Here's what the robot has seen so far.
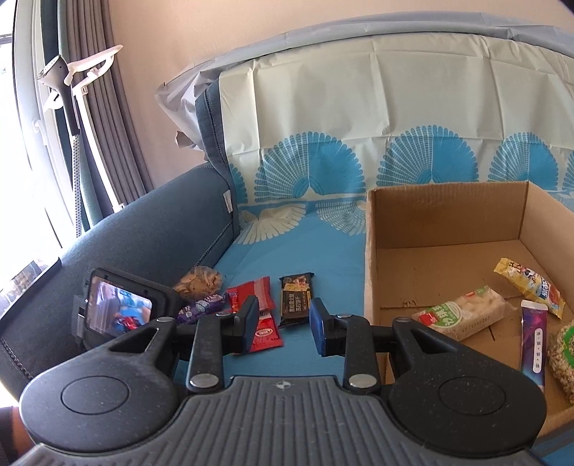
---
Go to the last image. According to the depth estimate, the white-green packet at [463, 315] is 218 mm from the camera.
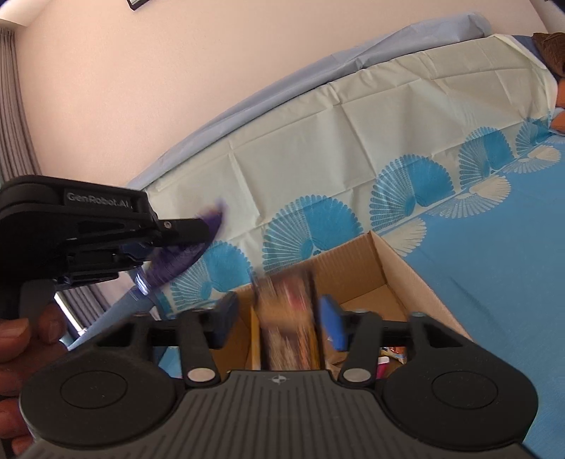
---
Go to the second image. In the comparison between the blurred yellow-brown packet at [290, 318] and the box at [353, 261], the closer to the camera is the blurred yellow-brown packet.
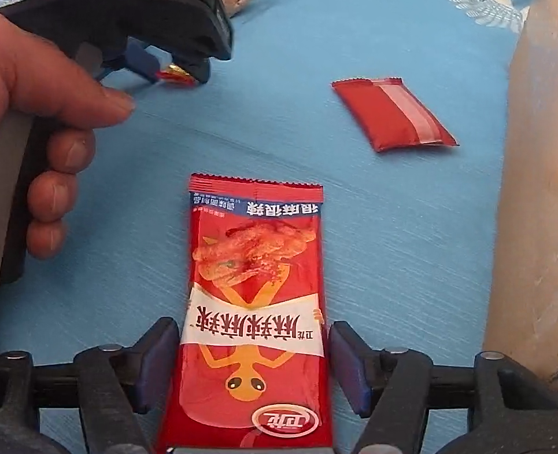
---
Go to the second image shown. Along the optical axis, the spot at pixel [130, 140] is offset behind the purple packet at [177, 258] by 654 mm.
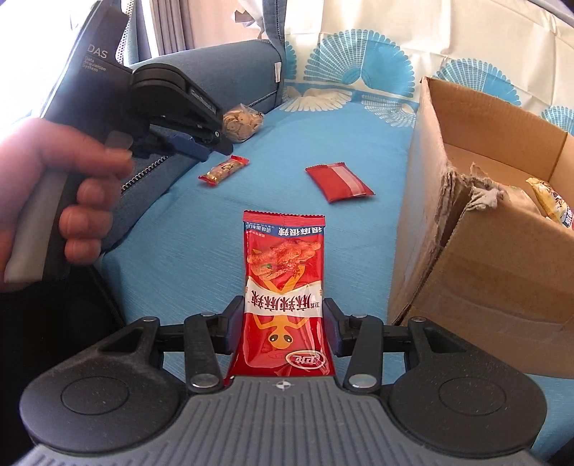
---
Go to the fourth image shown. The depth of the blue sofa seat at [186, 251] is 238 mm.
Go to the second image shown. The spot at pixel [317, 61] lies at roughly 711 mm from the camera.
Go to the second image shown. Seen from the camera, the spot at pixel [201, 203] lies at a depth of 694 mm.
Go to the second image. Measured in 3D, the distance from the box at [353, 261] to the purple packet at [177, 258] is 308 mm.
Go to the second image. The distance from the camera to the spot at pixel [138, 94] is 775 mm.
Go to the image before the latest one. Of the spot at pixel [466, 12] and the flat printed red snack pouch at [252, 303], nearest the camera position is the flat printed red snack pouch at [252, 303].
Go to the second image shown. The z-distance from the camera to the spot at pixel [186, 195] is 698 mm.
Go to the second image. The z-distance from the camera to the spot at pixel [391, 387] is 50 mm.
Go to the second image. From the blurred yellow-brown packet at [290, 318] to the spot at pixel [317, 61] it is 854 mm.
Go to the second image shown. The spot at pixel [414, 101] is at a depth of 593 mm.
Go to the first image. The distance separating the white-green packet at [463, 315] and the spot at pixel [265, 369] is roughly 225 mm.
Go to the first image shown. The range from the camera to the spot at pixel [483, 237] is 337 mm.
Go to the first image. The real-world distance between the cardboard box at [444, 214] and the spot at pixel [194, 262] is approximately 429 mm.
